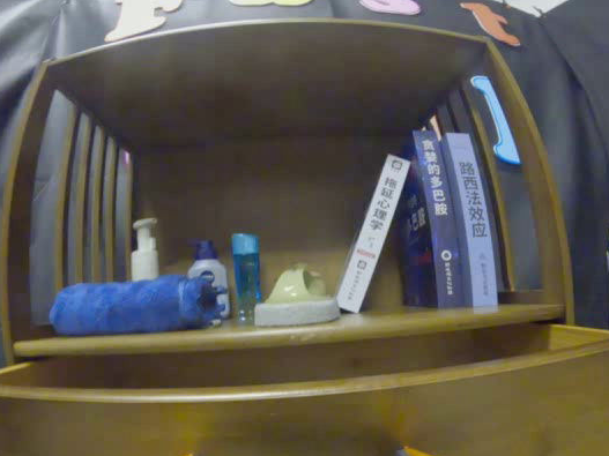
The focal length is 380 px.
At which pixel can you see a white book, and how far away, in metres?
(373,234), 0.493 metres

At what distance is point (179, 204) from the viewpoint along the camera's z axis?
26.35 inches

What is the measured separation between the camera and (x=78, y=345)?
268mm

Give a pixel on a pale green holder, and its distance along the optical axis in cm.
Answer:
(297, 297), 33.5 cm

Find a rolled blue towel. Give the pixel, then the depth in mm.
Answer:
(132, 306), 329 mm

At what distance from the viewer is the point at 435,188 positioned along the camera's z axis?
470 millimetres

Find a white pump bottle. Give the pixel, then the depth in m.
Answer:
(146, 251), 0.551 m

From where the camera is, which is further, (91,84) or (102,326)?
(91,84)

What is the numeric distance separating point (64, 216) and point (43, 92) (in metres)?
0.190

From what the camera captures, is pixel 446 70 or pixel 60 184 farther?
pixel 446 70

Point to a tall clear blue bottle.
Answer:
(244, 276)

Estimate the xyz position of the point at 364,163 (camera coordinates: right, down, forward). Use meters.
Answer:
(0.112, -0.145, 0.709)

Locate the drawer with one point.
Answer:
(289, 441)

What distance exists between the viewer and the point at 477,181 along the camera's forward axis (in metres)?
0.439

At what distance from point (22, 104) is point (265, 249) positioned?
74.5 centimetres

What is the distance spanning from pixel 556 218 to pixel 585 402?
0.233 meters

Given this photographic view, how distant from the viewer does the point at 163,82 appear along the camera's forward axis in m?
0.463

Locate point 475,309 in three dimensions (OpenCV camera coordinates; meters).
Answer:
(0.179, 0.089, 0.357)

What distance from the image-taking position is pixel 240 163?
2.285ft

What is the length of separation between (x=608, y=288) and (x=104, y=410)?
1.190 meters

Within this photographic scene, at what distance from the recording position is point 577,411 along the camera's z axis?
0.135 meters

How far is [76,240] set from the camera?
43.6cm

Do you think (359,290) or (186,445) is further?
(359,290)
